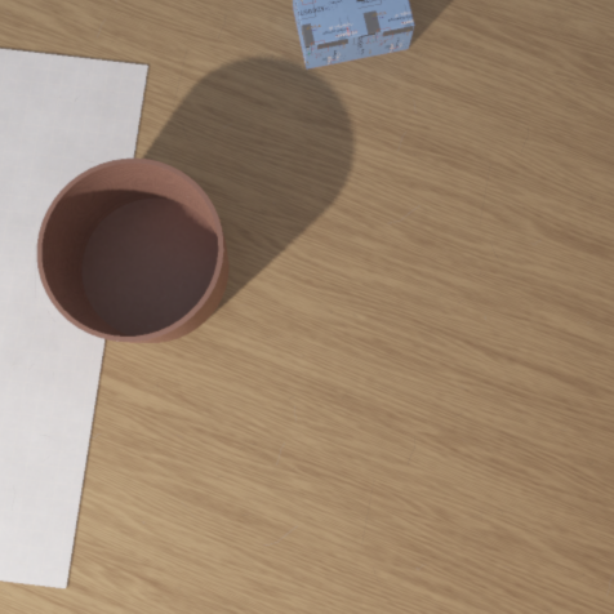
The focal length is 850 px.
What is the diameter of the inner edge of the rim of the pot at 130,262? 0.129 m
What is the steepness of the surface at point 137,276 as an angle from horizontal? 0 degrees
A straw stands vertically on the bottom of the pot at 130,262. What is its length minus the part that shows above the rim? 0.090 m
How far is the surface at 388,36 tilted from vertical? 1 degree
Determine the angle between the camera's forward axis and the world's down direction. 6 degrees
